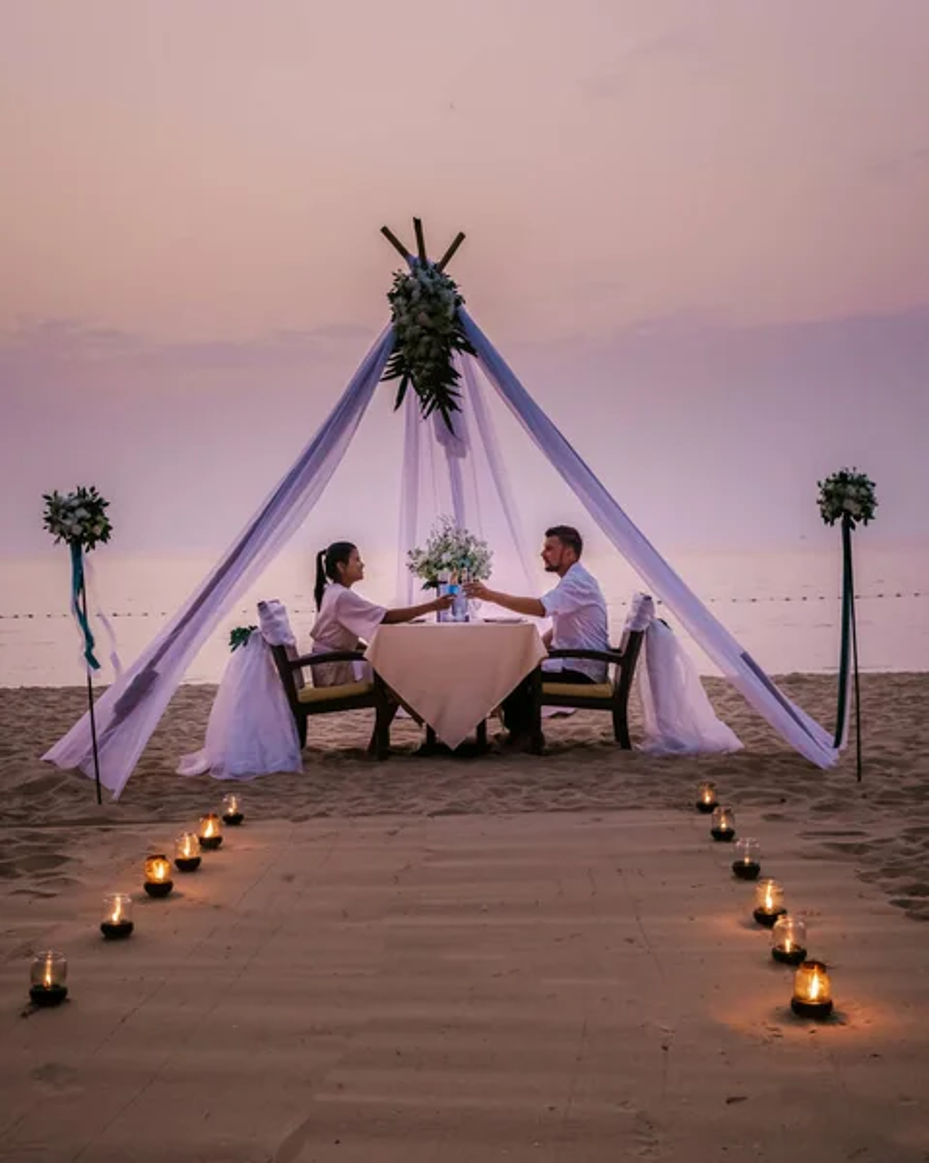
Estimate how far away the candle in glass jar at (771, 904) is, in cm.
382.4
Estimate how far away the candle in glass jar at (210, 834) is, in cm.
498.8
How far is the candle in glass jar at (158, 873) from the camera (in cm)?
431.6
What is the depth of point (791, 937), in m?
3.447
